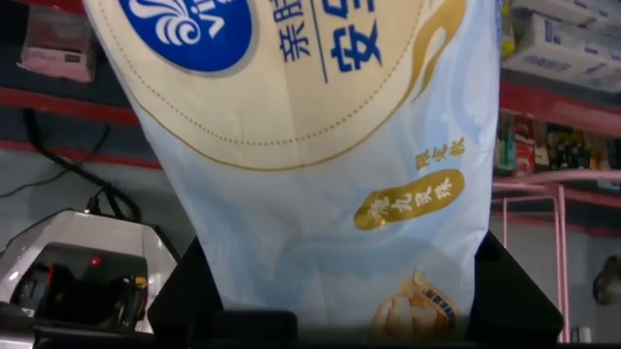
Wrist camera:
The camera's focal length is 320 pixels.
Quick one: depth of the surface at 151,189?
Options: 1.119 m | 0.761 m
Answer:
1.119 m
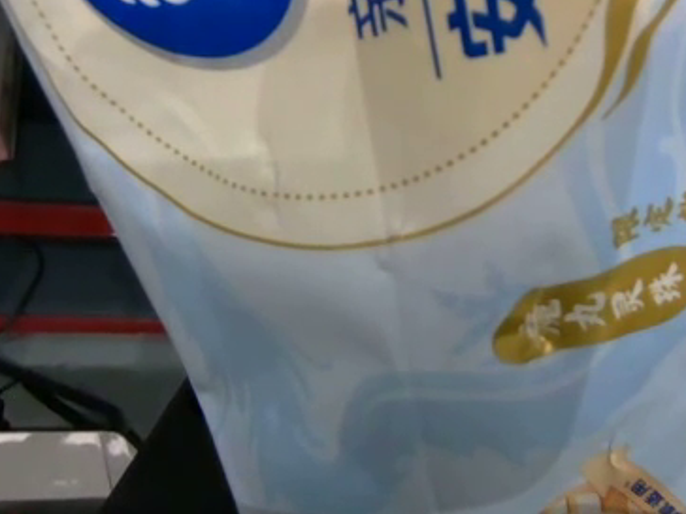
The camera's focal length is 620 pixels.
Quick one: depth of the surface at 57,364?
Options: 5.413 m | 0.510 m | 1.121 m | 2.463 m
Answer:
1.121 m
